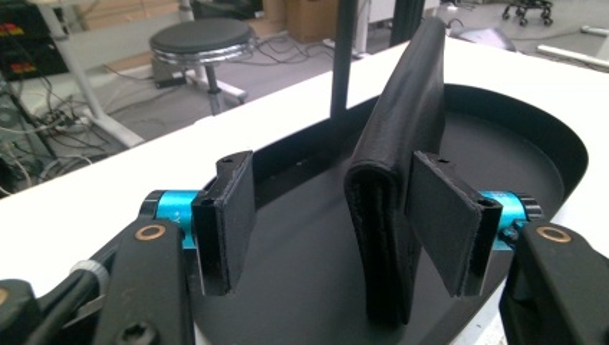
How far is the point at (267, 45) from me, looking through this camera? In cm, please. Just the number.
239.1

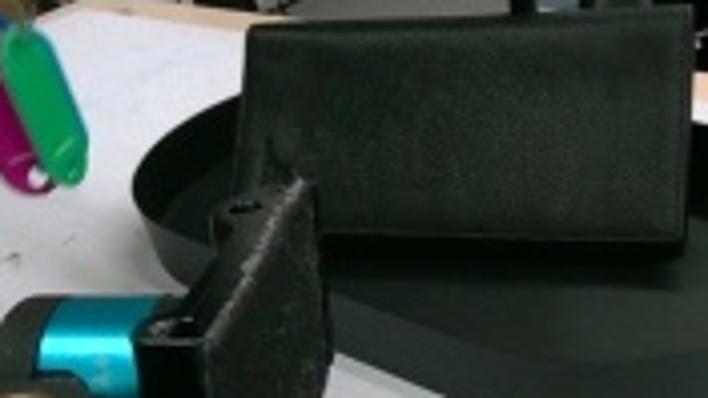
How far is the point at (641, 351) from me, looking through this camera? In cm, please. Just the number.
27.9

